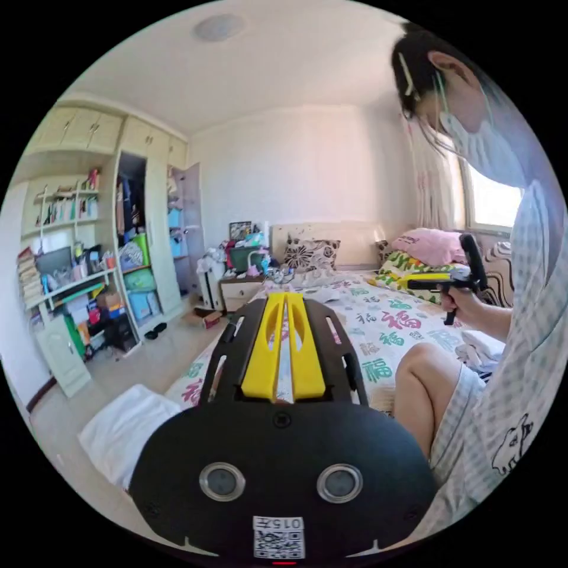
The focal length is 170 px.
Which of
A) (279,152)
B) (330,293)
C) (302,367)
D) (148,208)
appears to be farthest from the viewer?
(279,152)

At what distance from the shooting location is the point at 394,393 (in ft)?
1.265

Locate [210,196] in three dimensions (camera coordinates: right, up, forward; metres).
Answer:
(-1.159, 1.403, 2.151)

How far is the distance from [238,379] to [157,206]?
261.8 centimetres

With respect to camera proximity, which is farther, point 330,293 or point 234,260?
point 234,260

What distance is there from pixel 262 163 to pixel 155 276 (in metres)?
2.130

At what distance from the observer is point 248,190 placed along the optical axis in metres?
2.085

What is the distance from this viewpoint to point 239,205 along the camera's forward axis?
2162 millimetres

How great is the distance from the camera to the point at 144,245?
5.302 feet

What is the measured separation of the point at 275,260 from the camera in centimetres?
213.4

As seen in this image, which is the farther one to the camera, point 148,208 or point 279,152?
point 279,152

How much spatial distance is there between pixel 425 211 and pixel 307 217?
1.551m

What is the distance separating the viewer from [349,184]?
6.232ft

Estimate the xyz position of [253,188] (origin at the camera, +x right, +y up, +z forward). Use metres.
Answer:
(-0.471, 1.406, 2.071)

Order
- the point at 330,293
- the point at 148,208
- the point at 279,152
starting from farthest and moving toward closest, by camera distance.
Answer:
the point at 279,152, the point at 148,208, the point at 330,293

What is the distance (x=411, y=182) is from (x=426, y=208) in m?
0.630

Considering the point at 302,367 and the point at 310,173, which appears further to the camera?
the point at 310,173

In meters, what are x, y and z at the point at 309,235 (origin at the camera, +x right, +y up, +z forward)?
(0.307, 0.711, 2.149)

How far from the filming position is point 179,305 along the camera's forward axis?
2.225 meters

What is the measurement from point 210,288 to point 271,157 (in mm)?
1995

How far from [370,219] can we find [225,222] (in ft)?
6.834

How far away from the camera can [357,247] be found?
82.14 inches

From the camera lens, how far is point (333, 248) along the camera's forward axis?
1950 millimetres
